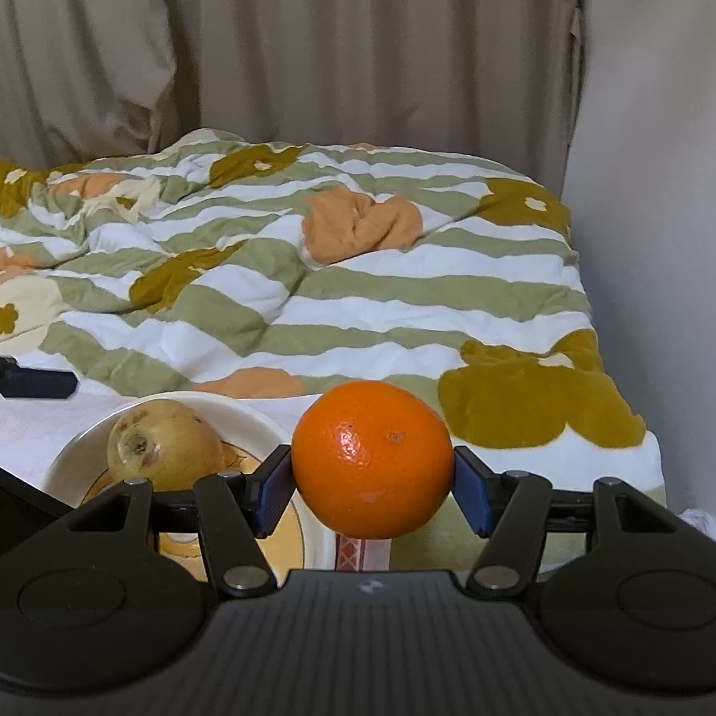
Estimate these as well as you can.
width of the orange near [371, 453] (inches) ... 2
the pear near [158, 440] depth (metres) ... 0.21
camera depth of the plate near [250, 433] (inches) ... 10
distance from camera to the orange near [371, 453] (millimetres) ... 118
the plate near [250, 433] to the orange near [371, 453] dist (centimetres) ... 16
